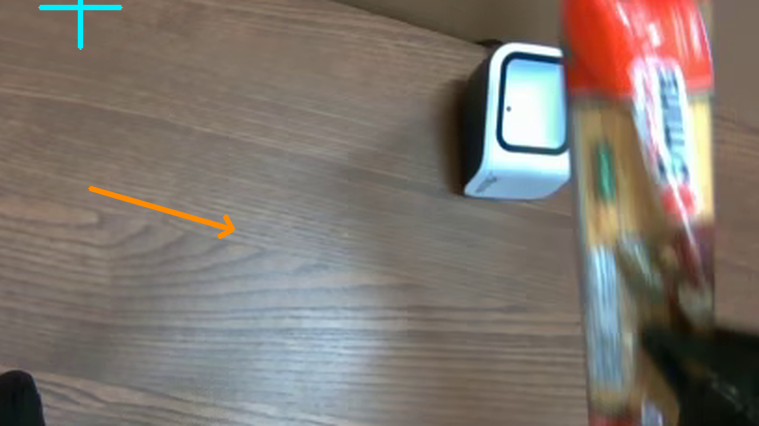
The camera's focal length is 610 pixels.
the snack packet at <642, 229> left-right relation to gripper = right
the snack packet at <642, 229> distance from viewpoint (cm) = 29
